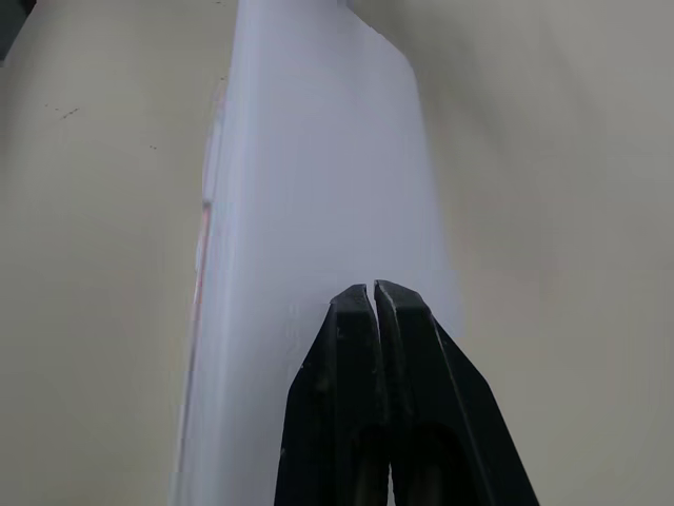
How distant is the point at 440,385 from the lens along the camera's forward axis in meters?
0.062

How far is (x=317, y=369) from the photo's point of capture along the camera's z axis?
6.6cm

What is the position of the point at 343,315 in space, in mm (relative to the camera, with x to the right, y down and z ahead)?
(2, 11, 74)

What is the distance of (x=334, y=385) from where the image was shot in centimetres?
6.3

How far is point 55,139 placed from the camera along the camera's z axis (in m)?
0.190

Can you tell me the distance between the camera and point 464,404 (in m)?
0.061

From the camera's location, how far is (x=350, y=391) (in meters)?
0.062

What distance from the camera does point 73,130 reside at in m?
0.193

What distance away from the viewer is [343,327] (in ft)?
0.235

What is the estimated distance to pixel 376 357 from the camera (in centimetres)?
6.8

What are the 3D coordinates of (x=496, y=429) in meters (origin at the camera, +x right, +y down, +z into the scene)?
(0.023, 0.025, 0.059)

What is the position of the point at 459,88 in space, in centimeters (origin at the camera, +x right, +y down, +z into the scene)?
(7.1, -9.2, 23.0)
